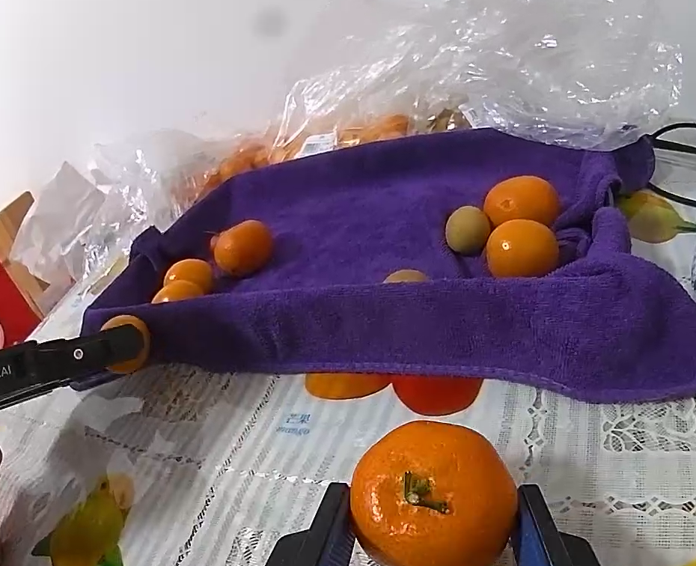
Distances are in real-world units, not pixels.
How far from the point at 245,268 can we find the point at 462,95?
228mm

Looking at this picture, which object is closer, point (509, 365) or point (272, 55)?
point (509, 365)

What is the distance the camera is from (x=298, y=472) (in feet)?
0.539

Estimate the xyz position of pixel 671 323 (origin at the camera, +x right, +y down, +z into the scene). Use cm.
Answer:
(11.1, 1.0, 13.1)

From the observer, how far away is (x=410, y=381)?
185 mm

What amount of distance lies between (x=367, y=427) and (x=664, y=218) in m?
0.210

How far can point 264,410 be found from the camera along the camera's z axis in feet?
0.663

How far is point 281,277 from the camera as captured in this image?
293 mm

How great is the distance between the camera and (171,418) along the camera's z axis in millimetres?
222

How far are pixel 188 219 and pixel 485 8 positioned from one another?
0.309m

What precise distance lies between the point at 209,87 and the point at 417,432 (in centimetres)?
63.4

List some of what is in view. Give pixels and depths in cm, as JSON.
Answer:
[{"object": "mandarin", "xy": [432, 504], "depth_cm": 9.1}]

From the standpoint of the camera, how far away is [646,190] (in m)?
0.257

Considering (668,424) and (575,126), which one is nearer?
(668,424)

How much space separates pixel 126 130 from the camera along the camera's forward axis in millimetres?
708

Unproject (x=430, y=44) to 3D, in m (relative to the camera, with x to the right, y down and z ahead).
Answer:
(0.069, -0.241, 0.412)

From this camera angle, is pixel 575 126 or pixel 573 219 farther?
pixel 575 126

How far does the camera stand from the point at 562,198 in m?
0.260
